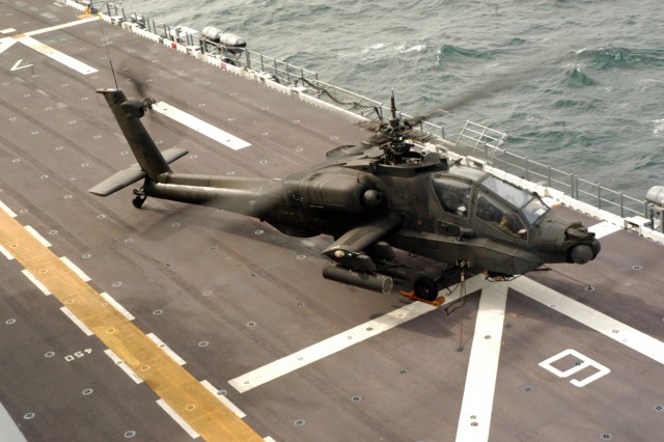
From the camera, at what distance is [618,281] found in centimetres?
3073

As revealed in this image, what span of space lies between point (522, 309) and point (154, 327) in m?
11.3

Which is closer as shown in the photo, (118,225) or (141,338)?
(141,338)

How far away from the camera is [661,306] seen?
29.3 m

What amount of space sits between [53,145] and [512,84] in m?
23.4

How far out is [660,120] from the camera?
2322 inches

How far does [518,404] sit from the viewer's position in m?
25.6

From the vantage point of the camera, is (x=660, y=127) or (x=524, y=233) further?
(x=660, y=127)

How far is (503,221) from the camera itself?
94.6 ft

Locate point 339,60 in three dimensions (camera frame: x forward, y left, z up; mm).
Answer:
(72500, -579, 11921)

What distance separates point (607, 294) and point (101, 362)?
15464mm

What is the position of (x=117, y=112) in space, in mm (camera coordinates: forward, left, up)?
(35438, 7788, 3941)

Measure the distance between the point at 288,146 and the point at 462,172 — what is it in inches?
527

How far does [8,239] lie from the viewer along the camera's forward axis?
35.8 metres

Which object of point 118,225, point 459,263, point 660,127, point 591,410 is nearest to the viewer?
point 591,410

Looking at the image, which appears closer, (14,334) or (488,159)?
(14,334)

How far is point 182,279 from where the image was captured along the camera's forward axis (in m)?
32.6

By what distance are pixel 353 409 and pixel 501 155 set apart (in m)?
25.7

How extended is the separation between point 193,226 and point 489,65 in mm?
38054

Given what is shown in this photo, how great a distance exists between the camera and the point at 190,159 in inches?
1628

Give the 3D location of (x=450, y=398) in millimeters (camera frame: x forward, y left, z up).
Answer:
(26031, -3172, -4751)

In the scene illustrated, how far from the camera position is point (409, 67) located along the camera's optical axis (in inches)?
2766

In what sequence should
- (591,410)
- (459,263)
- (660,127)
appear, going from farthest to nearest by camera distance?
(660,127)
(459,263)
(591,410)
